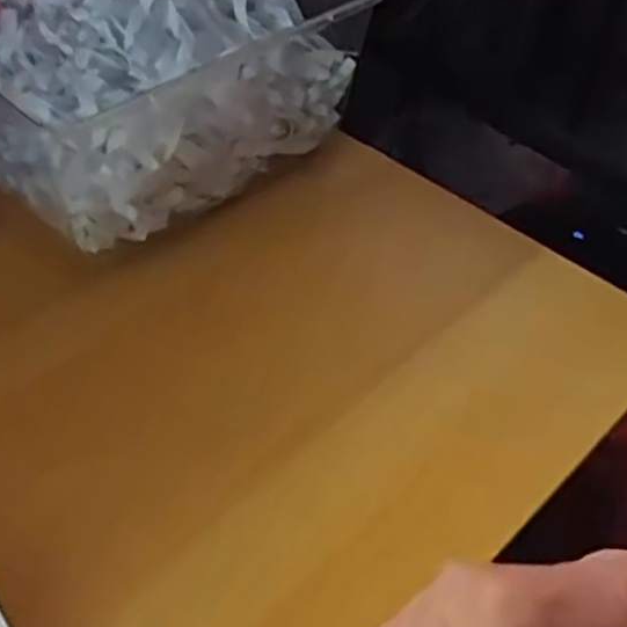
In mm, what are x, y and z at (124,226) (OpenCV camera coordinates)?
(-133, -61, 561)

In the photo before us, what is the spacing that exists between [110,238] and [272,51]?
0.18m

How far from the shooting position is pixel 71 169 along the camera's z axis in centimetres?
53.7

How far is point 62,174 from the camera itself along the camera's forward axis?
0.54m

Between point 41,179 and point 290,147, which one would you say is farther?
point 290,147

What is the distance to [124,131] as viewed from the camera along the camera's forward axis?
526 millimetres

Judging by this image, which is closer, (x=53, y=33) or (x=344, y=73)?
(x=53, y=33)

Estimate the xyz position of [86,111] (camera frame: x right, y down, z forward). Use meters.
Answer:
(-0.153, -0.136, 0.532)

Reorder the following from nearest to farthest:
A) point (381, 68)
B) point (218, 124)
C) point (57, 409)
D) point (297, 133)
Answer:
point (57, 409) → point (218, 124) → point (297, 133) → point (381, 68)

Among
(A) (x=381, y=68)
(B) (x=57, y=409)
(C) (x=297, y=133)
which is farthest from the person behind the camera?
(A) (x=381, y=68)

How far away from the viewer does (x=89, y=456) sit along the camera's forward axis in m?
0.52

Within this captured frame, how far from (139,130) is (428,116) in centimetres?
54.3

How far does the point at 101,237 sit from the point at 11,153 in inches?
3.55

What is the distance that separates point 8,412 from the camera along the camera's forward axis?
1.692ft

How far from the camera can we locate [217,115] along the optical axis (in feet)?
1.86

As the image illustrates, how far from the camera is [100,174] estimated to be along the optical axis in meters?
0.53

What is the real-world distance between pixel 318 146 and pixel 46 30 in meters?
0.22

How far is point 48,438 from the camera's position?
0.51m

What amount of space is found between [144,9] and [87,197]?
140 millimetres

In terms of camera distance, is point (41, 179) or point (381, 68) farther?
point (381, 68)

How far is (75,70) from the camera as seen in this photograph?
0.54 metres

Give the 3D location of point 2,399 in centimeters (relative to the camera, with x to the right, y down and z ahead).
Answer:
(-20.1, 5.6, 51.7)

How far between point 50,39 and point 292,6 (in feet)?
0.63
